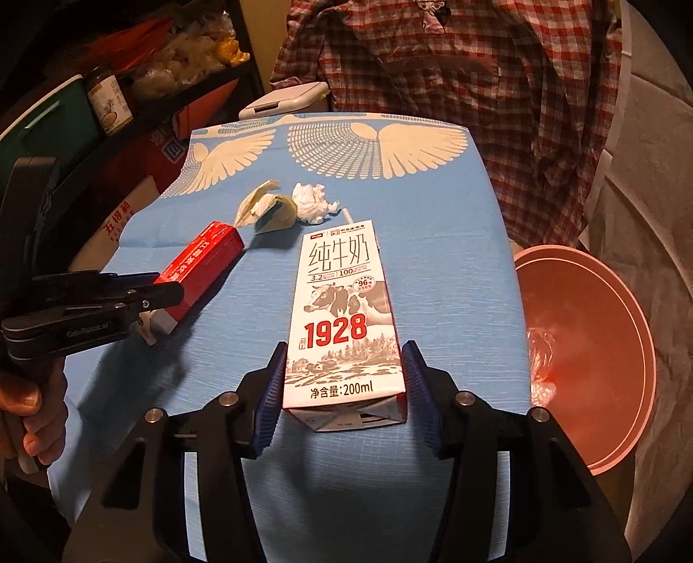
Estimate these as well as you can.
what's the real distance pixel <372, 435> to pixel <170, 87>
Give it in inches.
29.4
Depth reading at pixel <342, 450>? Give it in inches.
4.6
Pixel <372, 435> — depth? Give it in inches.
4.7
Estimate, in the real 3D scene, the distance from pixel <404, 285> to pixel <383, 381>. Give it in inches.
3.9
Give me the range from the camera to pixel <383, 381>. Give it in inches.
3.5
